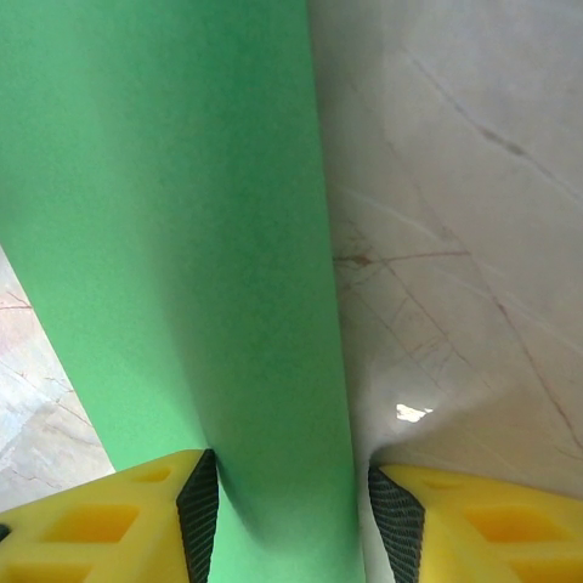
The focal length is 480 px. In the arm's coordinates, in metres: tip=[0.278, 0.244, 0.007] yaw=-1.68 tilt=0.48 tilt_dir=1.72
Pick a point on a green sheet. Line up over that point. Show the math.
Green sheet: at (132, 136)
Going straight down, the gripper lands at: (303, 473)
Offset right in the picture ≈ -0.026 m
Offset up in the picture ≈ 0.062 m
Picture right, in the arm's axes = (cos(yaw), sin(yaw)) = (cos(-1.68), sin(-1.68)) = (-0.109, -0.994)
Picture up, in the arm's axes = (-sin(yaw), cos(yaw)) = (0.994, -0.109)
Move = offset right × picture right + offset up × picture up = -0.026 × (-0.109, -0.994) + 0.062 × (0.994, -0.109) = (0.064, 0.019) m
New position = tip + move = (0.278, 0.244) + (0.064, 0.019) = (0.342, 0.263) m
Distance to move = √(0.064² + 0.019²) = 0.067 m
Lined up before the move (within 0.02 m)? 0.067 ≥ 0.02, so no
